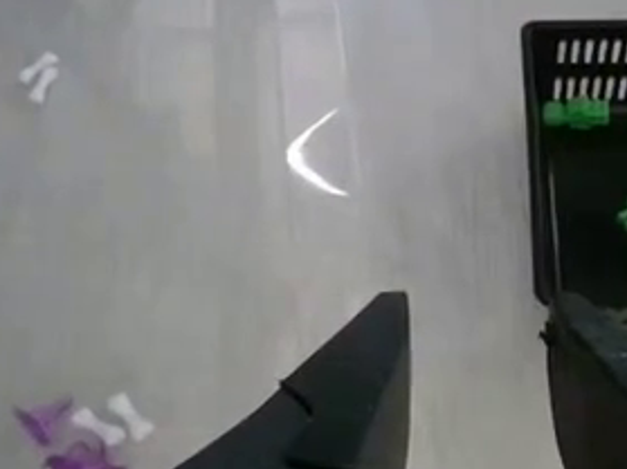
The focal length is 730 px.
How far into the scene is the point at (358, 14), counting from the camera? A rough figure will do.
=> Approx. 45 centimeters
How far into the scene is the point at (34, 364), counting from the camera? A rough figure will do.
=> Approx. 36 centimeters
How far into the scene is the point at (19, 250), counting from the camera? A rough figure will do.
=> Approx. 40 centimeters
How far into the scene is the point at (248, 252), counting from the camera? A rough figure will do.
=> Approx. 37 centimeters
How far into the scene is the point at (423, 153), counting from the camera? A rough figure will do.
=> Approx. 38 centimeters
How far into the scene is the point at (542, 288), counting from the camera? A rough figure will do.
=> Approx. 28 centimeters
